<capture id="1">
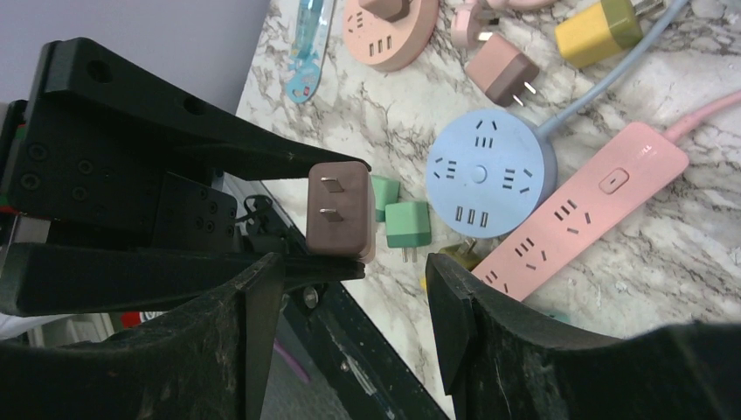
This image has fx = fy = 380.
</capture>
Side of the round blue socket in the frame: right.
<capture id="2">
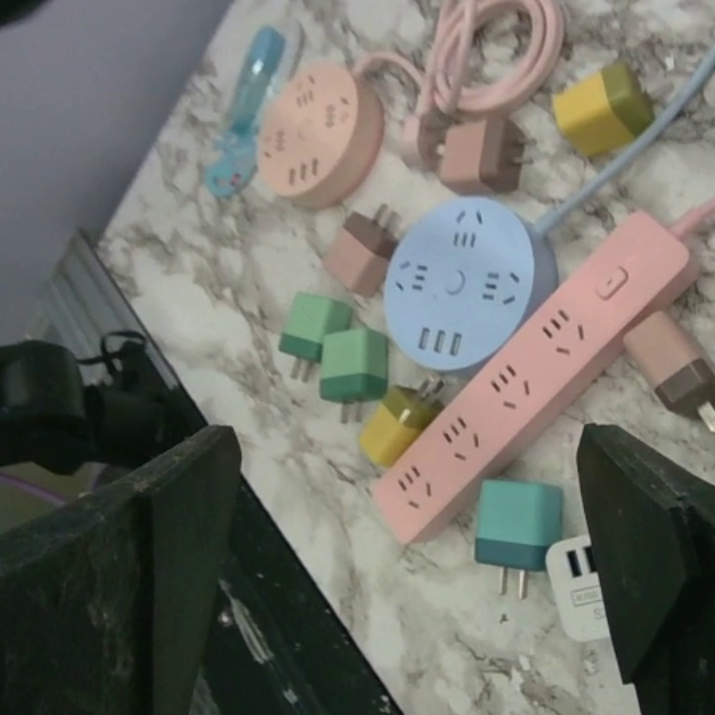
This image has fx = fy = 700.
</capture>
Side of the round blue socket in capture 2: right.
